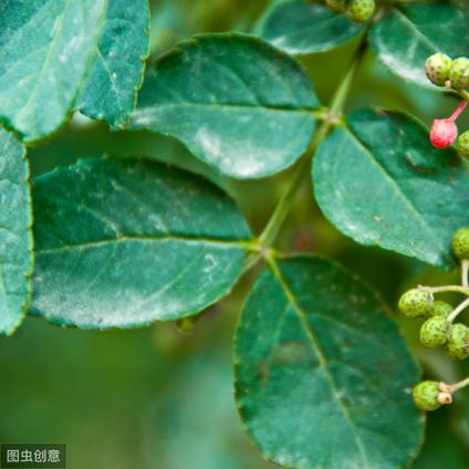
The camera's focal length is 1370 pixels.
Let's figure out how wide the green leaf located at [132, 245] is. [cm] 2.3
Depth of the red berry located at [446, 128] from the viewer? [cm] 18.5
